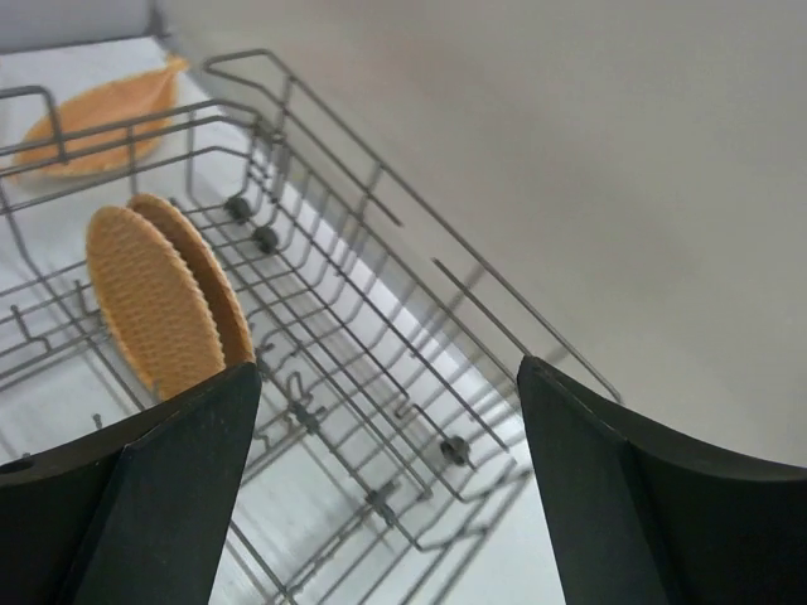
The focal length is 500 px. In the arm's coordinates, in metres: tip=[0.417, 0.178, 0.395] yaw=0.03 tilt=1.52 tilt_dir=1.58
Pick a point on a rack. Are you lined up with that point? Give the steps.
Rack: at (387, 465)
Where the gripper would land if it went straight down: (230, 568)
Offset right in the image ≈ 0.140 m
Offset up in the image ≈ 0.106 m
Image right, in the arm's axes = (cos(yaw), sin(yaw)) = (cos(0.03), sin(0.03)) = (1.000, 0.030)
Image up, in the arm's axes = (-sin(yaw), cos(yaw)) = (-0.030, 1.000)
Move = offset right × image right + offset up × image up = 0.140 × (1.000, 0.030) + 0.106 × (-0.030, 1.000) = (0.137, 0.110) m
Target = tip + move = (0.417, 0.178) + (0.137, 0.110) = (0.554, 0.288) m
Length of the move = √(0.137² + 0.110²) = 0.176 m
Lined up (within 0.02 m)? 0.176 ≥ 0.02, so no
